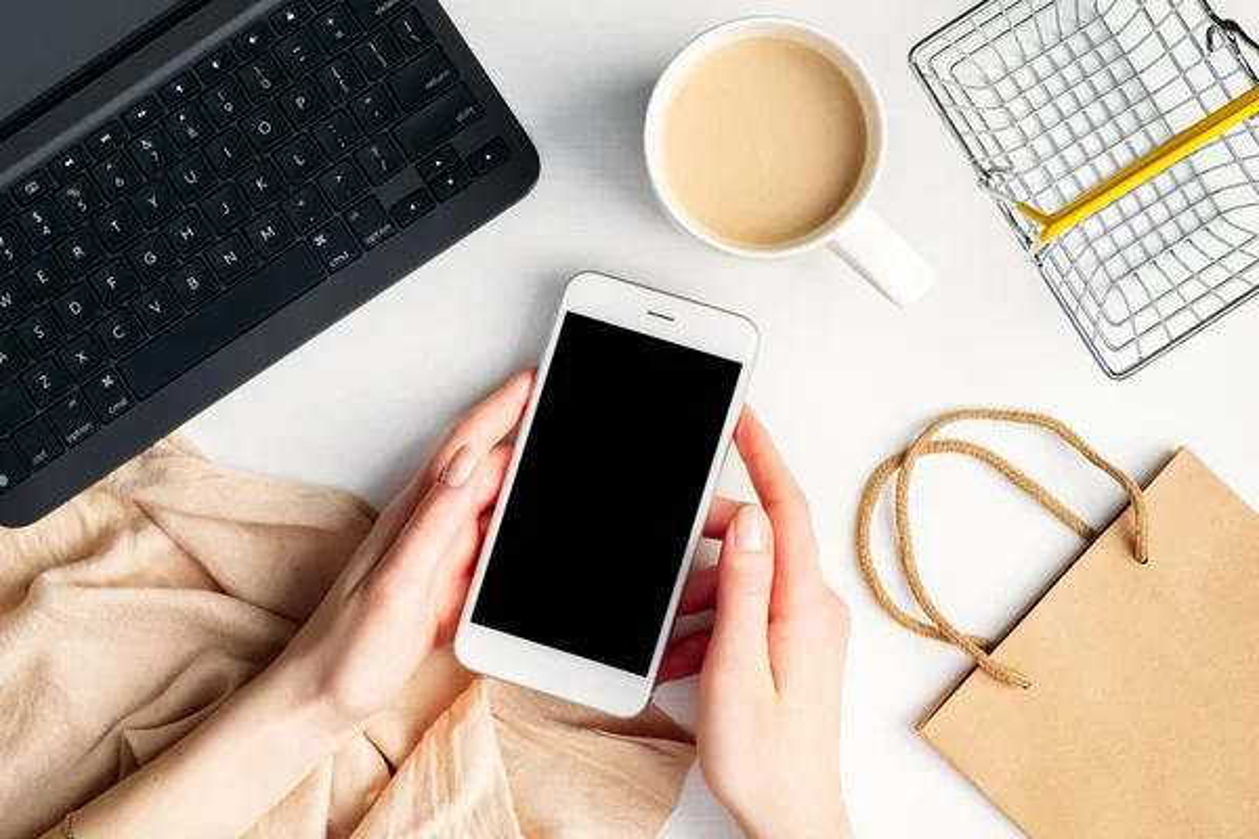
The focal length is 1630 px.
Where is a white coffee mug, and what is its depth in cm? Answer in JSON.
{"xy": [852, 217], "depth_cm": 55.9}
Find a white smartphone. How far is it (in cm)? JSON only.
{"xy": [607, 496], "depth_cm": 60.7}
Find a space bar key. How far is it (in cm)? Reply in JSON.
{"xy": [221, 321], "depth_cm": 59.2}
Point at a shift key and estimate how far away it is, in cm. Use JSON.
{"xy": [437, 122], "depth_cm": 58.8}
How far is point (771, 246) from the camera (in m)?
0.572
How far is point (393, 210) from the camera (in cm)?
59.0
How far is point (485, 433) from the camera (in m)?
0.602
